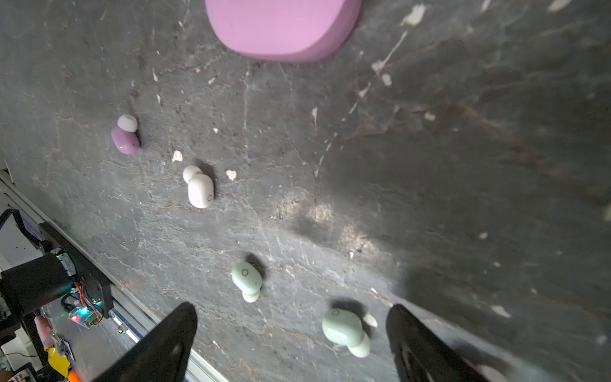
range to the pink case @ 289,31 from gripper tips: 10 centimetres
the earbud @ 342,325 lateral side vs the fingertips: Right
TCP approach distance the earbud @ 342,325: 1 centimetre
